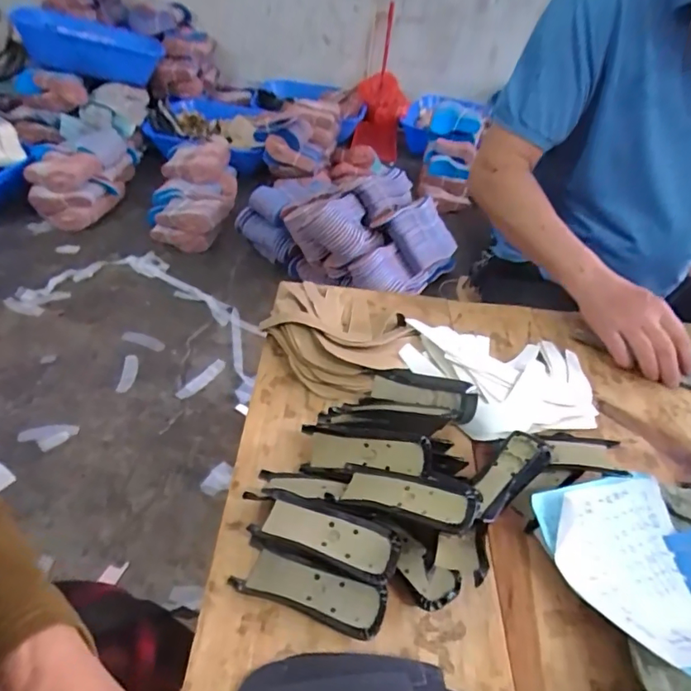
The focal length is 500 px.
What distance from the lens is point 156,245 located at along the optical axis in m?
1.917

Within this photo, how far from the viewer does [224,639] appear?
1.195 feet

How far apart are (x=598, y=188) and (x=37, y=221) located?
185.3 cm

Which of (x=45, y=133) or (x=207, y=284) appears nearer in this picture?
(x=207, y=284)

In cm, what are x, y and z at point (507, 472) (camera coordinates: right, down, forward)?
(14.7, 11.5, 45.7)

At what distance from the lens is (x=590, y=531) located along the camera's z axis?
1.437 feet

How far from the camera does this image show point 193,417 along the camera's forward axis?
54.94 inches

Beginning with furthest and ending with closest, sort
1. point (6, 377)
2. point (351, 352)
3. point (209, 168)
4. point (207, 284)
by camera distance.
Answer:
point (209, 168) → point (207, 284) → point (6, 377) → point (351, 352)

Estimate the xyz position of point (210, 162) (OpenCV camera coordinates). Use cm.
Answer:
(-56.7, -76.9, 211.4)

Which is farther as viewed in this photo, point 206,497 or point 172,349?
point 172,349

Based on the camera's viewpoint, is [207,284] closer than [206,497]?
No

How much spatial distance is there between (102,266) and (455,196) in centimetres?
158.5

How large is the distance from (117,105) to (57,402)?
1332 millimetres

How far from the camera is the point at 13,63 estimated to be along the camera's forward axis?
84.22 inches

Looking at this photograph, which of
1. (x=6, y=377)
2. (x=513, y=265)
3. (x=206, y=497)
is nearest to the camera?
(x=513, y=265)

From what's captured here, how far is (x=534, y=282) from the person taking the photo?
96.1 centimetres

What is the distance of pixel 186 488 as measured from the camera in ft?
4.019

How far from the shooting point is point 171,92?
2270 millimetres

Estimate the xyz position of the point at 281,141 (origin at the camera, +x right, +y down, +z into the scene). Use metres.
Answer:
(-0.269, -0.854, 2.111)

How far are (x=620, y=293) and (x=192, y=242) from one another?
1518 millimetres

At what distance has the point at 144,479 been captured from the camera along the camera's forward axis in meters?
1.258

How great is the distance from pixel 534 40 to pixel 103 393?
4.257 feet

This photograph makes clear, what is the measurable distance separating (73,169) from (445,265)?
4.719ft
